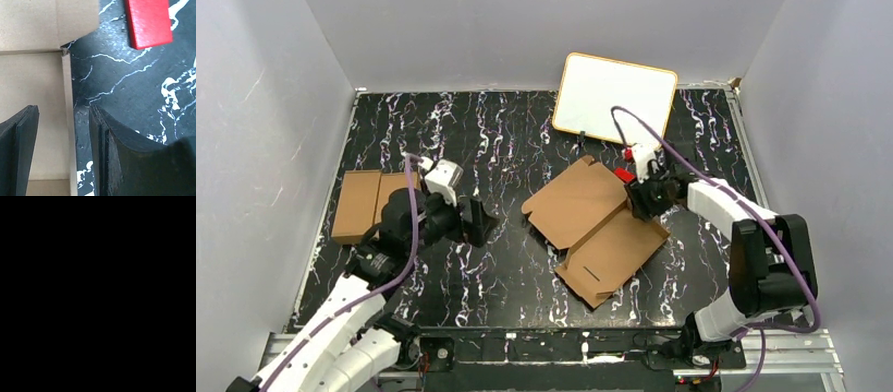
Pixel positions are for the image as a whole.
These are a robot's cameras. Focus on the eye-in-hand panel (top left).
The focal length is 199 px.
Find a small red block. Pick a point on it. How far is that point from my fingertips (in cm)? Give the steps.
Where the fingertips would meet: pixel (62, 109), depth ≈ 14.9 cm
Small red block: pixel (146, 4), depth ≈ 14.2 cm
Forward = object depth − fingertip depth = 14.2 − 14.9 = -0.7 cm
Right of the fingertips ≈ 6.1 cm
Down from the fingertips ≈ -7.6 cm
Total distance = √(forward² + right² + down²) = √((-0.7)² + 6.1² + (-7.6)²) = 9.8 cm
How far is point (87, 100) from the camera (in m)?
0.179
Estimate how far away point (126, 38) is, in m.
0.162
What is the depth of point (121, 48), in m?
0.165
